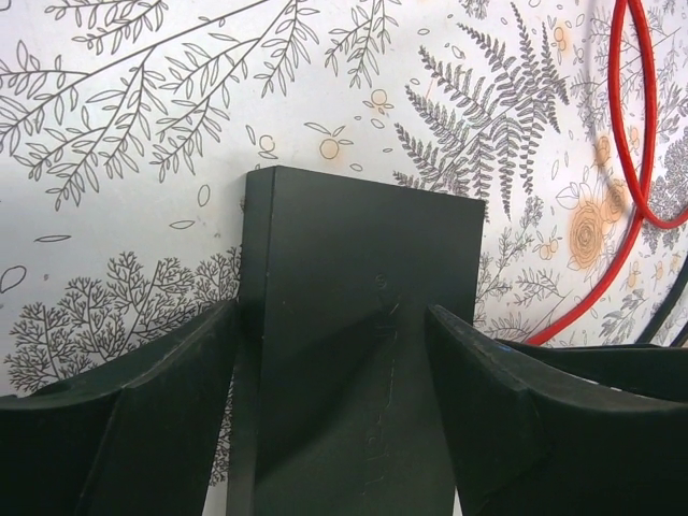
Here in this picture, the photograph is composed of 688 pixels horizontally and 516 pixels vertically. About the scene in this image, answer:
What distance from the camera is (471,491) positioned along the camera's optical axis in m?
0.102

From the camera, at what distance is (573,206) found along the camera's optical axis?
0.264 m

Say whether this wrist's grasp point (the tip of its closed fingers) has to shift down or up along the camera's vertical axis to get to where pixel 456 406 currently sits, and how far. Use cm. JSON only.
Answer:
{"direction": "down", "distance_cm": 2.1}

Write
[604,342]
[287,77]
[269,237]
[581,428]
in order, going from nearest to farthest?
[581,428]
[269,237]
[287,77]
[604,342]

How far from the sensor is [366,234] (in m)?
0.146

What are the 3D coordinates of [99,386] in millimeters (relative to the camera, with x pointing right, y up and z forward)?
(-43, -22, 75)

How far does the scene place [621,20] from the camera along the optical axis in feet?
0.854

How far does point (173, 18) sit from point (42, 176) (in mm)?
64

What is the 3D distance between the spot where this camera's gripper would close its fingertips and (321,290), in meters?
0.013

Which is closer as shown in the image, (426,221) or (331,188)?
(331,188)

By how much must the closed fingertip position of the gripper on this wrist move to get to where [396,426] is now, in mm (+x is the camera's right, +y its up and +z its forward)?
(25, -46, 14)

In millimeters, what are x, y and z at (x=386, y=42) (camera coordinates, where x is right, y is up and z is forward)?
(22, 93, 177)

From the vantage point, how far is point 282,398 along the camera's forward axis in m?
0.135

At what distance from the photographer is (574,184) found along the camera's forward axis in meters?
0.262

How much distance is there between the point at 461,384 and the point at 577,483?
0.158 ft

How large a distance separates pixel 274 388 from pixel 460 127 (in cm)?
15.1

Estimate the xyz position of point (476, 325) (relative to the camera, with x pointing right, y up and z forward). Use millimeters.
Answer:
(76, -34, 226)

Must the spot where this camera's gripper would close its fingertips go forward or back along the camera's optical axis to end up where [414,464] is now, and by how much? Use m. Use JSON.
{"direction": "forward", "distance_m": 0.023}

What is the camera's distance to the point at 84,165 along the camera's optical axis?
12.4 centimetres

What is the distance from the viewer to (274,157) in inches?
6.13

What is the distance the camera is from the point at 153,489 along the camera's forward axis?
3.23 inches

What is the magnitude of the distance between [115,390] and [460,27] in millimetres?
209

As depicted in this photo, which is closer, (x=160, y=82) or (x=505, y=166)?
(x=160, y=82)

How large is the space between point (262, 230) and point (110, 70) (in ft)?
0.216

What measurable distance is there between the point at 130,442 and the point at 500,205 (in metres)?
0.207

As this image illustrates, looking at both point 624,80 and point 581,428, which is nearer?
point 581,428

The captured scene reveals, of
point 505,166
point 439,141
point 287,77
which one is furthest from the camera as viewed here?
point 505,166
